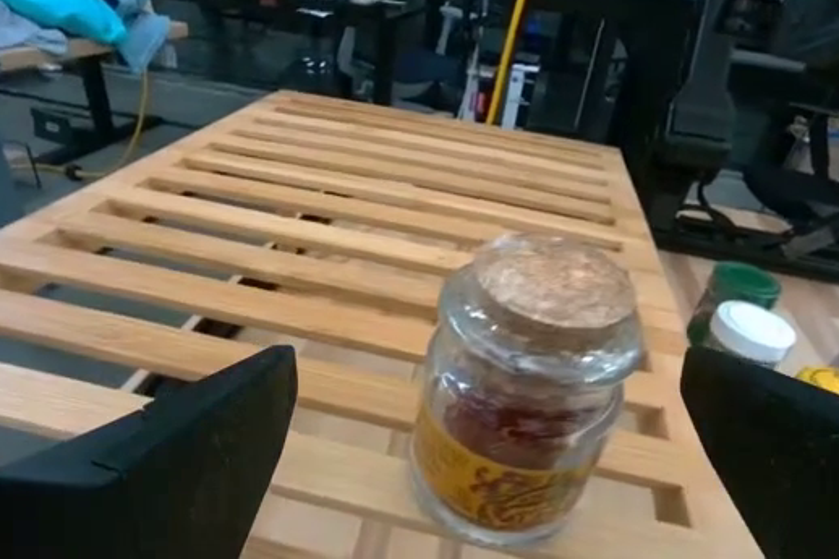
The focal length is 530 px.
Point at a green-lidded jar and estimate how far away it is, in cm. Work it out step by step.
Pixel: (739, 282)
Opposite edges: (694, 312), (768, 273)
Span in the image = sqrt((768 - 694)^2 + (312 - 273)^2) = 84 px
Actual span: about 5.7 cm
Distance from the camera = focal length * actual span / span in the image = 530 * 5.7 / 84 = 36.0 cm
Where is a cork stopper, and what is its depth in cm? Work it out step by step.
Pixel: (559, 297)
Opposite edges: (483, 292), (634, 292)
Span in the image = 634 - 483 = 151 px
Actual span: about 2.9 cm
Distance from the camera = focal length * actual span / span in the image = 530 * 2.9 / 151 = 10.2 cm
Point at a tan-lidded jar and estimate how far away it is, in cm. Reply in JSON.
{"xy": [533, 350], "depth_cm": 9.6}
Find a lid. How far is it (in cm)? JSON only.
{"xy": [753, 331], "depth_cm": 31.2}
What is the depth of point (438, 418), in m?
0.111
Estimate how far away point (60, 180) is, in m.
2.076
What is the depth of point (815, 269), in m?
0.584
